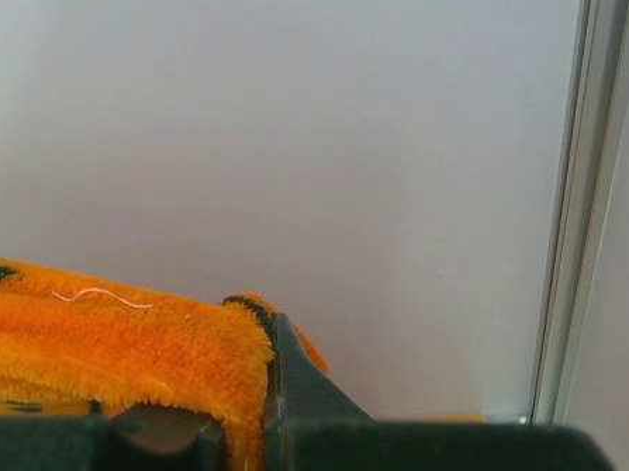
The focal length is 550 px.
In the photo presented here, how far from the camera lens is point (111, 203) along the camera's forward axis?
489 mm

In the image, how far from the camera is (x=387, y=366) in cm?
62.0

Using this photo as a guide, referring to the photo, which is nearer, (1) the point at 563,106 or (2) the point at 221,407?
(2) the point at 221,407

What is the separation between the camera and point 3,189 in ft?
1.578

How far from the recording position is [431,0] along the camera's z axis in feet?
1.249

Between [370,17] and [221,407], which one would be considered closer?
[221,407]

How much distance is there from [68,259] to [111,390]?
1.634ft

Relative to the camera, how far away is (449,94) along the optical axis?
0.423 metres

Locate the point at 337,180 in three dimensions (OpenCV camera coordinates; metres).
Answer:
(0.019, -0.046, 0.471)

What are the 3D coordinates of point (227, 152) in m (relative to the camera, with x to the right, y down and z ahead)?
(-0.073, -0.069, 0.456)

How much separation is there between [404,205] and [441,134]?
7.3cm

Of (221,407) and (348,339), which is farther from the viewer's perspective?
(348,339)

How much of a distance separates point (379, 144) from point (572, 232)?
187 millimetres

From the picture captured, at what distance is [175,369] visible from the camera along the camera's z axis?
8.4 centimetres

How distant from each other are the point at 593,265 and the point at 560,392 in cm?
18.2

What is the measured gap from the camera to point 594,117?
421mm

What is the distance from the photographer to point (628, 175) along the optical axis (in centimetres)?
40.3

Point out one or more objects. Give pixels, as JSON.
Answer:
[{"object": "loose white thread", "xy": [123, 300]}]
